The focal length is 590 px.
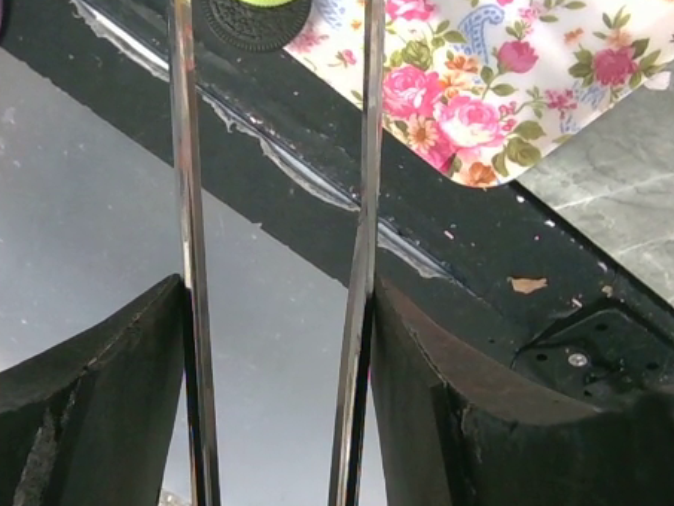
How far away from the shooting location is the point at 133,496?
99 mm

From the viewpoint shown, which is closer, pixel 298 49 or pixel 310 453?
pixel 298 49

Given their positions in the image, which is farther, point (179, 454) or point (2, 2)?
point (179, 454)

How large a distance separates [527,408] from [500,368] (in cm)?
2.1

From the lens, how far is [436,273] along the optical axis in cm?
33.4

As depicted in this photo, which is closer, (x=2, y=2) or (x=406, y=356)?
(x=406, y=356)

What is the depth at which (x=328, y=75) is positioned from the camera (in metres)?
0.258

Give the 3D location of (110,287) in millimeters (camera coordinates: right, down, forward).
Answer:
(-161, 25, 409)

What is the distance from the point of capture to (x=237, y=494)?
0.582 m

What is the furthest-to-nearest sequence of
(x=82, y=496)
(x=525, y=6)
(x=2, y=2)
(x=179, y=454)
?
(x=179, y=454)
(x=2, y=2)
(x=525, y=6)
(x=82, y=496)

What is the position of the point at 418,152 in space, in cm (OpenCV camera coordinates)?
(3.7, -4.6, 26.9)

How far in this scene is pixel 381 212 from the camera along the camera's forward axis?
1.037 feet

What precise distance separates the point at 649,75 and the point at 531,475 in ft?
0.723

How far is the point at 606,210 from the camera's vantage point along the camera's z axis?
0.290 meters

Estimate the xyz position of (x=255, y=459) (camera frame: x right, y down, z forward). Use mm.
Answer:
(-73, 182, 526)

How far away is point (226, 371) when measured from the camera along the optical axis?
17.47 inches

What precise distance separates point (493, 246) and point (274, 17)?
0.543 ft

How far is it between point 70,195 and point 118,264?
58 mm

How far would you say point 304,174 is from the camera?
12.14 inches

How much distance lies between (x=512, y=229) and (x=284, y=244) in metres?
0.126

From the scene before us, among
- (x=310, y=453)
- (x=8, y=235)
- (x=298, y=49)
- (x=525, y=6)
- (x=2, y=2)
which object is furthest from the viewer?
(x=310, y=453)

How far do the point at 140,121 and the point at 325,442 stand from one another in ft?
0.981

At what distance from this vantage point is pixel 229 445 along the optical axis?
519mm
